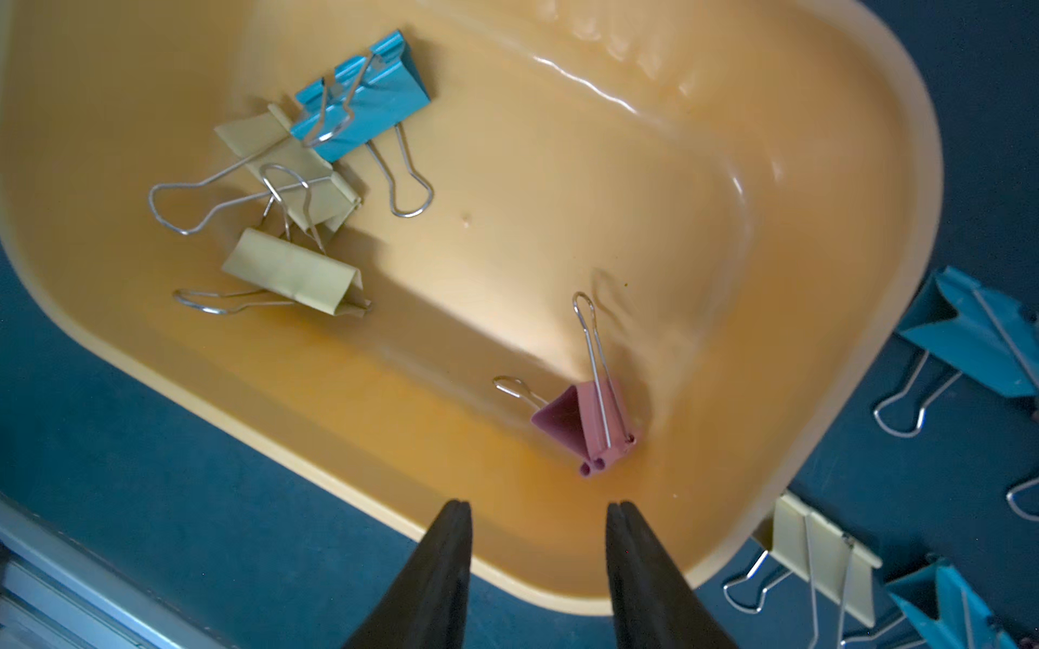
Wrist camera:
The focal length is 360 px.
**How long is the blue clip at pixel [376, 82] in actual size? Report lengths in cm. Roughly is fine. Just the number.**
6

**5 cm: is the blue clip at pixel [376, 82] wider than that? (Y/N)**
N

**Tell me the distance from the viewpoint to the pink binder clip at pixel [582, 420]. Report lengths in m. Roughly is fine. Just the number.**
0.14

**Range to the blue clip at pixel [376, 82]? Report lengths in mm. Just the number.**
139

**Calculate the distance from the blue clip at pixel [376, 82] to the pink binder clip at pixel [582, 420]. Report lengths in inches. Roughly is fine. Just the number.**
6

